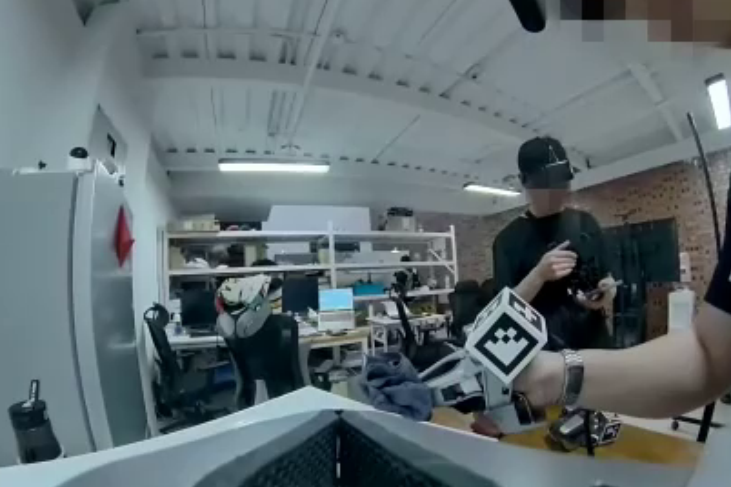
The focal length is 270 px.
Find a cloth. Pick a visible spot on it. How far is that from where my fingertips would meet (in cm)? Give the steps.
Where the fingertips would meet: pixel (353, 405), depth ≈ 11.0 cm
Cloth: pixel (393, 384), depth ≈ 33.7 cm
Forward = object depth - fingertip depth = 33.7 - 11.0 = 22.7 cm
Right of the fingertips ≈ 6.8 cm
Down from the fingertips ≈ 8.2 cm
Straight-line distance = √(forward² + right² + down²) = √(22.7² + 6.8² + 8.2²) = 25.1 cm
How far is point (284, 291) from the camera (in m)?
2.873
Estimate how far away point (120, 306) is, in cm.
74.4
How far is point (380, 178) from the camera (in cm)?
380.7
